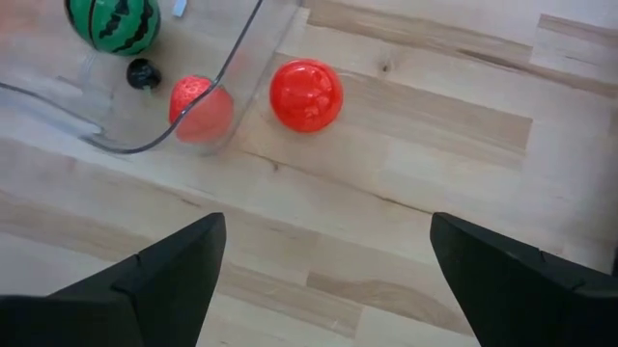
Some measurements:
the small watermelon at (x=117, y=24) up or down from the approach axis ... up
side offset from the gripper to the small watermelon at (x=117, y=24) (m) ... left 0.143
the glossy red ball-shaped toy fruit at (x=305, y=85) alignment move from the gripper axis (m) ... left 0.012, up 0.035
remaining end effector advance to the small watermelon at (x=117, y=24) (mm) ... 142
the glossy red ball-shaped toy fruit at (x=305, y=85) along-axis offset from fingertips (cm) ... 13.3
